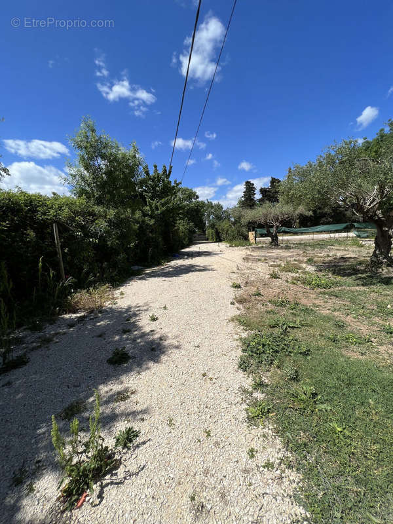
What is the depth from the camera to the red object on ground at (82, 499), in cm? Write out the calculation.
Opposite edges: (87, 492), (77, 508)
Actual span across the view ≈ 14.1 cm
Apparent span = sqrt((87 - 77)^2 + (508 - 492)^2) = 19 px
Focal length ≈ 200 px
Depth = focal length * actual span / apparent span = 200 * 14.1 / 19 = 148.4 cm
